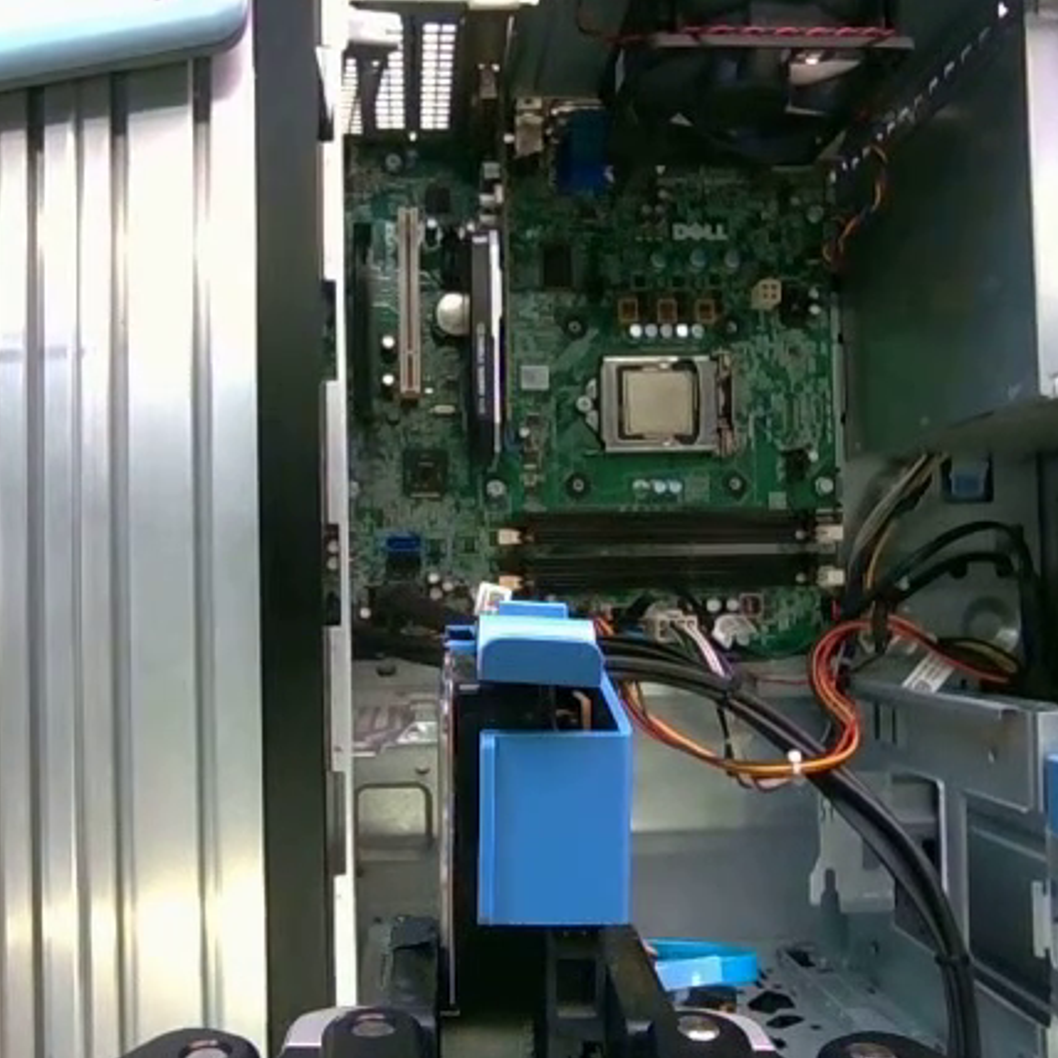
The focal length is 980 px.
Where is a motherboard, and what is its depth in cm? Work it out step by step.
Location: (594, 401)
Edge pixels: (575, 602), (602, 178)
Size in pixels = √((602 - 575)² + (602 - 178)²) = 425 px
Physical size ≈ 20.1 cm
Depth = focal length × physical size / size in pixels = 980 × 20.1 / 425 = 46.3 cm
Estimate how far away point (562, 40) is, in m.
0.376
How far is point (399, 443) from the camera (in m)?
0.454
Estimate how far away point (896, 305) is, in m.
0.425
